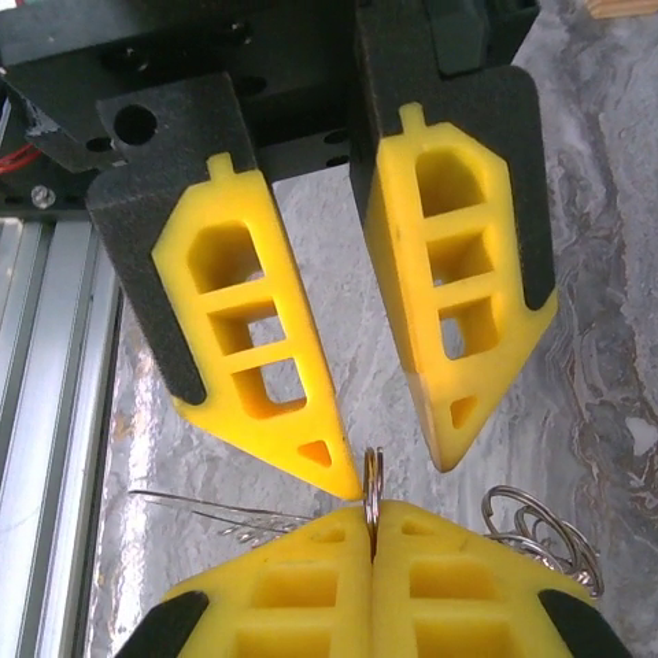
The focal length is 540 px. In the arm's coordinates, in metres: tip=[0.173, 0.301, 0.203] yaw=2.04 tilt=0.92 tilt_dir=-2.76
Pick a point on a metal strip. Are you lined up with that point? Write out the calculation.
Metal strip: pixel (15, 572)
Where the gripper would land if it went straight down: (332, 578)
Gap right in the picture ≈ -0.149 m
Gap up in the picture ≈ 0.004 m
Picture right, in the arm's axes = (cos(yaw), sin(yaw)) = (cos(2.04), sin(2.04)) = (-0.452, 0.892)
Picture up, in the arm's axes = (-sin(yaw), cos(yaw)) = (-0.892, -0.452)
Move = gap right * picture right + gap up * picture up = -0.149 * (-0.452, 0.892) + 0.004 * (-0.892, -0.452) = (0.064, -0.135) m
Goal = tip + move = (0.173, 0.301) + (0.064, -0.135) = (0.237, 0.166) m
Length of the move = sqrt(0.064^2 + (-0.135)^2) = 0.149 m
Lined up (within 0.02 m)? 0.149 >= 0.02, so no
